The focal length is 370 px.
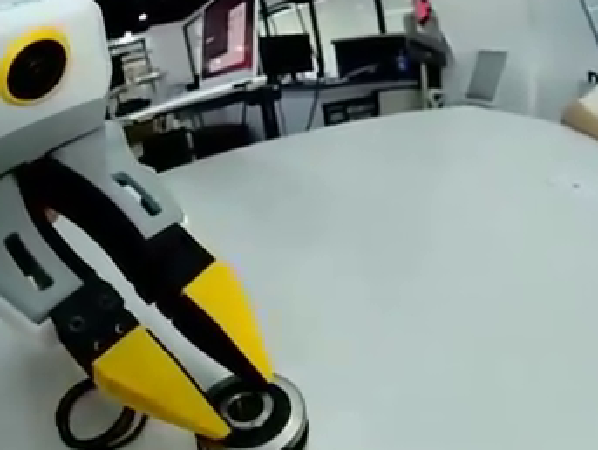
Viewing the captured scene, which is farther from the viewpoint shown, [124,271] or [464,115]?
[464,115]

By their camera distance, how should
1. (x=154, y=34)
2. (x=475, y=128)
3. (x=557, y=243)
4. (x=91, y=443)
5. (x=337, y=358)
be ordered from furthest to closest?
(x=154, y=34)
(x=475, y=128)
(x=557, y=243)
(x=337, y=358)
(x=91, y=443)

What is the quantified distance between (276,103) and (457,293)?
694 millimetres

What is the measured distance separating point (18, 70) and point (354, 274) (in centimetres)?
20.7

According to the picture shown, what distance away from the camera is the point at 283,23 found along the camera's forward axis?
3.791 m

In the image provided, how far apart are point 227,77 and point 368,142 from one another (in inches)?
13.46

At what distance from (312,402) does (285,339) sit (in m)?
0.044

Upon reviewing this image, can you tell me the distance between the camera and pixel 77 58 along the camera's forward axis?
0.103 metres

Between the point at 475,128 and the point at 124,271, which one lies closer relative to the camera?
the point at 124,271

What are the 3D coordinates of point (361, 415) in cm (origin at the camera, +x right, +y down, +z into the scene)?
(2.7, 7.5, 13.3)

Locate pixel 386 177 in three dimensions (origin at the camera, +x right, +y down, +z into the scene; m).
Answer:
(0.099, -0.056, 0.411)

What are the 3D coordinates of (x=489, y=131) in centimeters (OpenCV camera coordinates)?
(37.4, -19.3, 64.4)

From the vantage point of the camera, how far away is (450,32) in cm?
206.2

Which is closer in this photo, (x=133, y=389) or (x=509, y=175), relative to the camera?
(x=133, y=389)

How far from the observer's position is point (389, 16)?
300.7 cm

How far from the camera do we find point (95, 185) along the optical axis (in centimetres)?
12.8

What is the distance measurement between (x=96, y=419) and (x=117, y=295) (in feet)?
0.266

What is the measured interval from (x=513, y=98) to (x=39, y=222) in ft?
8.150

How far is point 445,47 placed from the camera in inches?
81.38

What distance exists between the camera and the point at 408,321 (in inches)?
7.23

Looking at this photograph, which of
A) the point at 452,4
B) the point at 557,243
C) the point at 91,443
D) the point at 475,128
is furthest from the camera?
the point at 452,4

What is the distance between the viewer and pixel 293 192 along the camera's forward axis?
0.386m

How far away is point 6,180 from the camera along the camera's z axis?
10.6cm
